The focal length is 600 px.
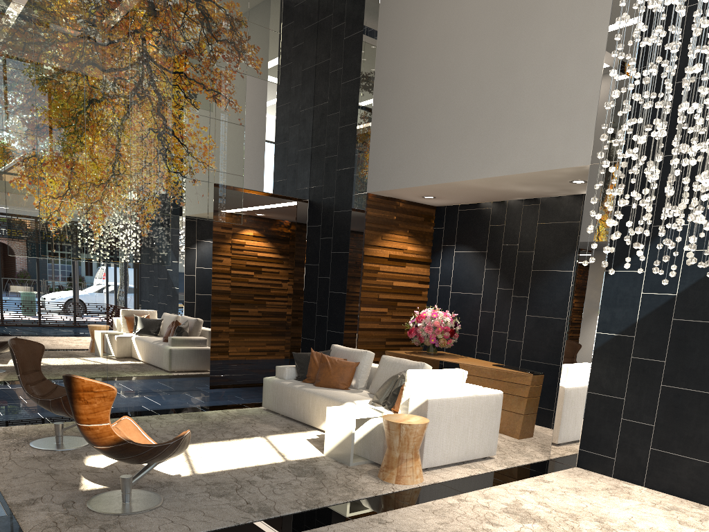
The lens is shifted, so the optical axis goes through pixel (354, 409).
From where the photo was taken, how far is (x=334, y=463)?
5323 mm

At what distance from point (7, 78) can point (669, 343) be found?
6.46 metres

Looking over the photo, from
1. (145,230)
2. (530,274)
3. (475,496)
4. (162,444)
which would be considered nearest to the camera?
(162,444)

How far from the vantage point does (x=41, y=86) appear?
5.79 metres

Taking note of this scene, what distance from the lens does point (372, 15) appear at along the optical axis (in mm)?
7563

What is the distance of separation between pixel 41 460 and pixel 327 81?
650cm

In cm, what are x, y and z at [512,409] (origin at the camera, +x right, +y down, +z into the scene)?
(181, 0, 686)

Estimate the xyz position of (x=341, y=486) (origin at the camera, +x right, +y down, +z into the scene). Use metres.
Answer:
(-0.10, 0.61, 4.72)

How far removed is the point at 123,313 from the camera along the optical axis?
24.9 feet

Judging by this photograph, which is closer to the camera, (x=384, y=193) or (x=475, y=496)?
(x=475, y=496)

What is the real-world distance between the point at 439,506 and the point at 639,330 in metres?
2.45

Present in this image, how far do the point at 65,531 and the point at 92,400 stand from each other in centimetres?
80

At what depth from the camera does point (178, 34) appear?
647 cm

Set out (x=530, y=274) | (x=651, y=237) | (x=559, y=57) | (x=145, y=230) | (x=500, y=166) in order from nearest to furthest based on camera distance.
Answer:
(x=651, y=237)
(x=559, y=57)
(x=500, y=166)
(x=145, y=230)
(x=530, y=274)

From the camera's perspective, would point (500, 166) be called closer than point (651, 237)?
No

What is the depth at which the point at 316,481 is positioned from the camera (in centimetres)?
481

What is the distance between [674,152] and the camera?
11.4 feet

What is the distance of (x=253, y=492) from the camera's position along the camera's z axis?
14.6 feet

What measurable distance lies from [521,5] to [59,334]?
617 centimetres

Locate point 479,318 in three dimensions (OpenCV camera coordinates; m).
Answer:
(1.72, -1.24, 8.20)

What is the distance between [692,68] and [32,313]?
674cm

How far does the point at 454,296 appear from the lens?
28.0 ft

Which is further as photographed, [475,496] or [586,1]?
[586,1]
